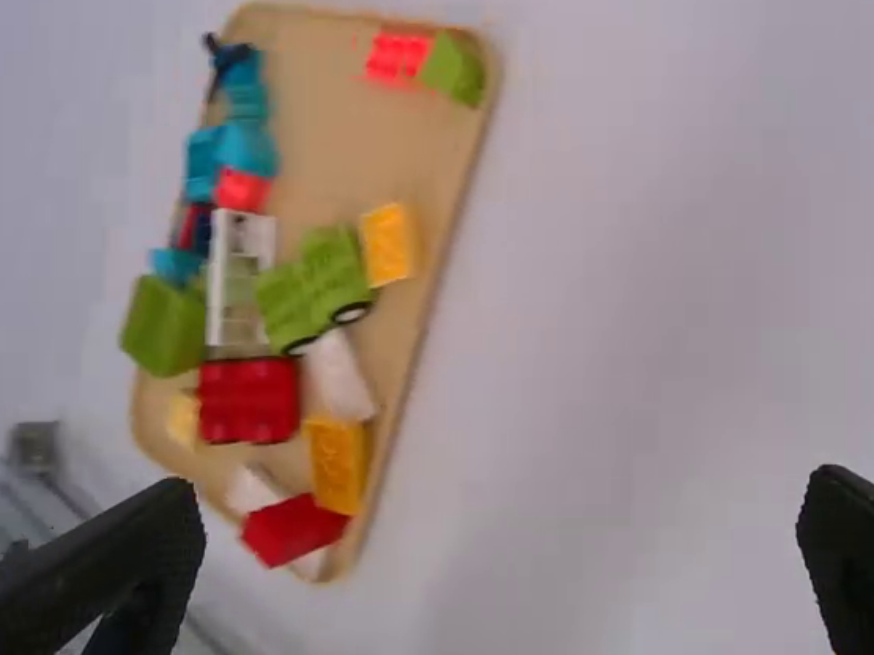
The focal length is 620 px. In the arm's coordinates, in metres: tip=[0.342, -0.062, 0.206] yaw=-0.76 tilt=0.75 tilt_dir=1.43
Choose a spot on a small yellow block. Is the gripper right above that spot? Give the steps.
Small yellow block: pixel (336, 441)
Where the gripper would land: (727, 406)
Error right in the image: about -0.230 m
Error up in the image: about -0.025 m
Image right, in the arm's axes = (cos(yaw), sin(yaw)) = (cos(-0.76), sin(-0.76)) = (0.725, -0.689)
Image up, in the arm's axes = (-sin(yaw), cos(yaw)) = (0.689, 0.725)
Move = error right * image right + error up * image up = -0.230 * (0.725, -0.689) + (-0.025) * (0.689, 0.725) = (-0.184, 0.140) m
New position = tip + move = (0.342, -0.062) + (-0.184, 0.140) = (0.158, 0.078) m
Distance to move = sqrt((-0.184)^2 + 0.140^2) = 0.231 m
Lined up (within 0.02 m)? 0.231 >= 0.02, so no
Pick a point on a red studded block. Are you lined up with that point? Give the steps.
Red studded block: pixel (287, 529)
Where the gripper would land: (727, 406)
Error right in the image: about -0.251 m
Error up in the image: about -0.077 m
Image right, in the arm's axes = (cos(yaw), sin(yaw)) = (cos(-0.76), sin(-0.76)) = (0.725, -0.689)
Image up, in the arm's axes = (-sin(yaw), cos(yaw)) = (0.689, 0.725)
Move = error right * image right + error up * image up = -0.251 * (0.725, -0.689) + (-0.077) * (0.689, 0.725) = (-0.235, 0.117) m
New position = tip + move = (0.342, -0.062) + (-0.235, 0.117) = (0.107, 0.055) m
Distance to move = sqrt((-0.235)^2 + 0.117^2) = 0.263 m
Lined up (within 0.02 m)? 0.263 >= 0.02, so no
